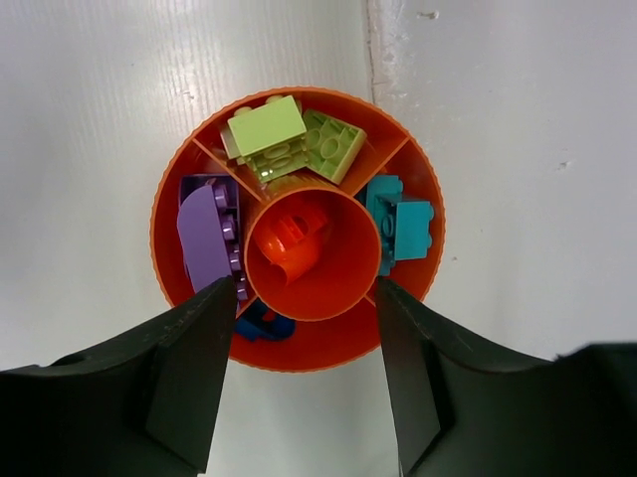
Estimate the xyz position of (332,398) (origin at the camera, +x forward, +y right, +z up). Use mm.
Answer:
(330, 9, -136)

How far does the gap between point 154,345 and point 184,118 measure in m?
0.208

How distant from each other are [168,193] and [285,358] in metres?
0.109

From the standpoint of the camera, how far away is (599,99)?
299 mm

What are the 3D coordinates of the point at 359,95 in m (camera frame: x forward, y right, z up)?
(0.270, 0.026, 0.099)

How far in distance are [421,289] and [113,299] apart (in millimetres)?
214

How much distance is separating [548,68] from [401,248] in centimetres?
19.8

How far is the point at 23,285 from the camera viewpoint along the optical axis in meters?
0.265

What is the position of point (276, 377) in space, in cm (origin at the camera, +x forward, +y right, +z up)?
(31.6, -3.7, -11.2)

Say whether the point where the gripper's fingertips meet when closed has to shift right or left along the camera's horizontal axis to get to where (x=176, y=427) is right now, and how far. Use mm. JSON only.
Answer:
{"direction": "left", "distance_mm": 27}

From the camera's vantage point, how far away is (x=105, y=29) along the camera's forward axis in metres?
0.236

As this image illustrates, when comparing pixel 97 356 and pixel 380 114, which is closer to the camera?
pixel 97 356

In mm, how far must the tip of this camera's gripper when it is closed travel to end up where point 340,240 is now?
71

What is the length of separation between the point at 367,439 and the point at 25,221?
0.319 meters

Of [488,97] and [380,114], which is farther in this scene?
[488,97]

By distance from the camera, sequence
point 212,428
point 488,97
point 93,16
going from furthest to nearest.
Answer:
point 488,97, point 93,16, point 212,428

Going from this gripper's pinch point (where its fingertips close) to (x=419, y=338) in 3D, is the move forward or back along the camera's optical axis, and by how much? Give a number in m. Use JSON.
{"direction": "back", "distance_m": 0.064}

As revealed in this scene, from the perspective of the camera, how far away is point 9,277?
0.859 ft

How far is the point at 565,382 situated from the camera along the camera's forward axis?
3.8 centimetres

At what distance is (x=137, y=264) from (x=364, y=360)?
192mm

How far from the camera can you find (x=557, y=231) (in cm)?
32.2

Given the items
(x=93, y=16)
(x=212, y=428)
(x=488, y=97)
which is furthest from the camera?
(x=488, y=97)

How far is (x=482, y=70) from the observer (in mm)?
277

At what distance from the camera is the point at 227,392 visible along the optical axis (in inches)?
12.26

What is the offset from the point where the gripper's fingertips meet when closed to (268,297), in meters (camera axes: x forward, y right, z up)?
(0.029, -0.018, -0.008)

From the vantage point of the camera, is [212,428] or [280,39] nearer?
[212,428]

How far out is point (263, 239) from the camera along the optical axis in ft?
0.683
